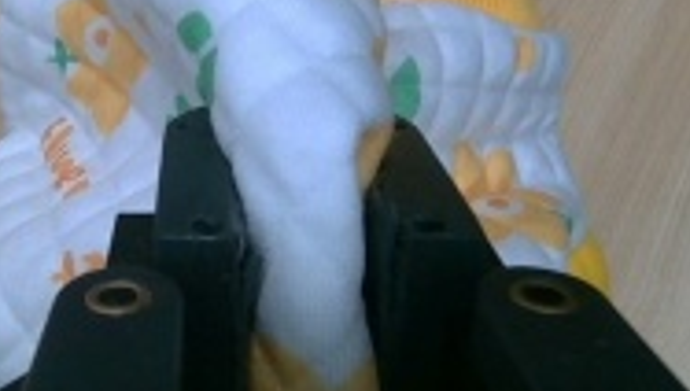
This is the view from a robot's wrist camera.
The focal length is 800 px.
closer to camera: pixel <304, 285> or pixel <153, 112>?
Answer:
Pixel <304, 285>
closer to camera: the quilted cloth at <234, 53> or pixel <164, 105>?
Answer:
The quilted cloth at <234, 53>
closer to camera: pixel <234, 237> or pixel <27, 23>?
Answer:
Pixel <234, 237>
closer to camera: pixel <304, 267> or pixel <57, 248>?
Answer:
Pixel <304, 267>
